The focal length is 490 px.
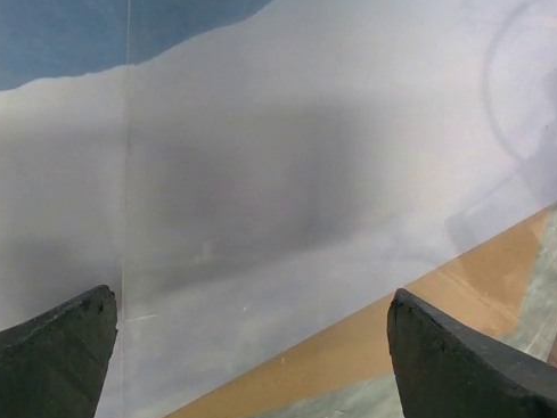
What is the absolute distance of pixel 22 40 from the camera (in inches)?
4.56

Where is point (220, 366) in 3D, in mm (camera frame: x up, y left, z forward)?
(-59, 22, 181)

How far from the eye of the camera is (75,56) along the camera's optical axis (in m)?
0.122

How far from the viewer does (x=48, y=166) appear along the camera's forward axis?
128 millimetres

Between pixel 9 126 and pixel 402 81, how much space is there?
117mm

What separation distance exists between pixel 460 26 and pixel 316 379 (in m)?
0.145

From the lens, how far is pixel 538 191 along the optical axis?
0.701 ft

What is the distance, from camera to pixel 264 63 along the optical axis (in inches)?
5.59

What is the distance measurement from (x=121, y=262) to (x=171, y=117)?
0.152ft

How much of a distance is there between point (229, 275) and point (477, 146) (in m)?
0.105

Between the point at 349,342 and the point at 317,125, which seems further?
the point at 349,342

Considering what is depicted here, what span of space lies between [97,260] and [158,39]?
65mm

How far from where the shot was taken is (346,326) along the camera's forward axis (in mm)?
199

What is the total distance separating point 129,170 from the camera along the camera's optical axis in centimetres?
13.7

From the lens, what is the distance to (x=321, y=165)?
16.3cm

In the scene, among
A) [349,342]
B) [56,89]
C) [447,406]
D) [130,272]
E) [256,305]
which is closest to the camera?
[447,406]

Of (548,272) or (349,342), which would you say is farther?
(548,272)

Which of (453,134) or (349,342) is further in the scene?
(349,342)

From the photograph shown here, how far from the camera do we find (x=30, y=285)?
0.454 ft

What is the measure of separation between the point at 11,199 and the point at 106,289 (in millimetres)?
35

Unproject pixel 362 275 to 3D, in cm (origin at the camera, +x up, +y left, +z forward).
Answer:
(-2.6, -3.3, 19.1)

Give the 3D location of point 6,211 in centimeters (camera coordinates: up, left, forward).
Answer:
(-0.1, 7.2, 12.8)

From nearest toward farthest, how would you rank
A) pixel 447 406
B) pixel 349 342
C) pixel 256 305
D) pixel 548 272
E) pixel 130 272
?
pixel 447 406, pixel 130 272, pixel 256 305, pixel 349 342, pixel 548 272
